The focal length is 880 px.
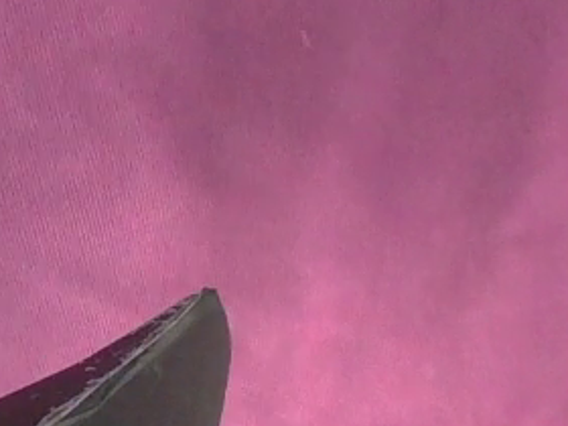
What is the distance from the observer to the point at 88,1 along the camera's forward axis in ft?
0.534

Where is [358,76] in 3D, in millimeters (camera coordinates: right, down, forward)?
(16, -28, 180)

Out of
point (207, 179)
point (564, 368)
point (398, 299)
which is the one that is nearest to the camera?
point (207, 179)

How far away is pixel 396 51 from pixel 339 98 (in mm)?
15

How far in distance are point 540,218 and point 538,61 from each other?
38 mm

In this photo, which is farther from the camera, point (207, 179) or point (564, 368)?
point (564, 368)

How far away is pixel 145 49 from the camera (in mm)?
168

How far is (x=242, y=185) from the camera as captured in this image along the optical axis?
18.2cm

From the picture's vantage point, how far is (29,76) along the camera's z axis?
165 millimetres

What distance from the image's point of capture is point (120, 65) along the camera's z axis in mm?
168

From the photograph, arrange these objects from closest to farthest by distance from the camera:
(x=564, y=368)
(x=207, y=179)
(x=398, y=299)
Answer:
(x=207, y=179) → (x=398, y=299) → (x=564, y=368)

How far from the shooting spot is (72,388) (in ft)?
0.348

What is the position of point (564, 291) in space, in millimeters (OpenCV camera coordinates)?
(71, 20, 213)

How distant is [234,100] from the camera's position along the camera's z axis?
0.175 metres

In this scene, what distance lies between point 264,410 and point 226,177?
0.187 ft

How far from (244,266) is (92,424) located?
0.092m

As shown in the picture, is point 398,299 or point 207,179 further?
point 398,299

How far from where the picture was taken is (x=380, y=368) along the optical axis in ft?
0.680

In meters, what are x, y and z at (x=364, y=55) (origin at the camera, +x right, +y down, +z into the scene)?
(0.017, -0.032, 0.178)

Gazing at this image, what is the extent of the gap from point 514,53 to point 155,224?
0.084 metres

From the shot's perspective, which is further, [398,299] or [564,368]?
[564,368]

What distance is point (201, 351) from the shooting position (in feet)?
0.448
